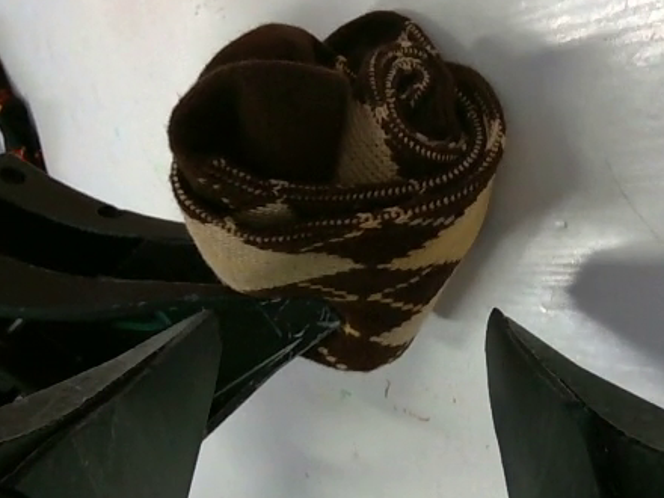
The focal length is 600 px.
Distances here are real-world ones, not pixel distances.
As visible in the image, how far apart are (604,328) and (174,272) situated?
12.4cm

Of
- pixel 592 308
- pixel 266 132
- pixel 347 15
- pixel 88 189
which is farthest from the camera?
pixel 88 189

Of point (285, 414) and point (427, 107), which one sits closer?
point (427, 107)

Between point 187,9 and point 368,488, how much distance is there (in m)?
0.226

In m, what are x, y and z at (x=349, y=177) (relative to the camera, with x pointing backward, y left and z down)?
(-0.128, -0.004, -0.015)

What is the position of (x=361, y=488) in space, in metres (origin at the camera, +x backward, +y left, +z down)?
(-0.265, -0.013, 0.108)

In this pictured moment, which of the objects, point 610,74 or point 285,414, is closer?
point 610,74

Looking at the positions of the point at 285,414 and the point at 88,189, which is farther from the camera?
the point at 88,189

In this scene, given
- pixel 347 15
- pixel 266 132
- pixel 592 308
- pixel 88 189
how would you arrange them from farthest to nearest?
pixel 88 189 > pixel 347 15 > pixel 592 308 > pixel 266 132

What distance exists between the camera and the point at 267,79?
117 mm

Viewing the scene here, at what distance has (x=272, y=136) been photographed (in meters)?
0.122

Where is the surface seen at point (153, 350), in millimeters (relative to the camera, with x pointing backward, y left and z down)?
(-117, 34, 20)

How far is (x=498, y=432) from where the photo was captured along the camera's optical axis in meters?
0.130

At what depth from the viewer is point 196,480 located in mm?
472

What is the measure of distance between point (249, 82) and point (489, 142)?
5.8 cm

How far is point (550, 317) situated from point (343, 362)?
2.38 inches

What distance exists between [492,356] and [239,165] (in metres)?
0.073

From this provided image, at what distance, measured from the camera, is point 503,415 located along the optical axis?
0.126 m

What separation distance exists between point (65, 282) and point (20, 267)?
14 mm

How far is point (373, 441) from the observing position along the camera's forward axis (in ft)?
0.804

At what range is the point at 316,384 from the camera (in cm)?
27.0

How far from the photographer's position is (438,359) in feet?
0.649

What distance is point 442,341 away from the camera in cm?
19.3
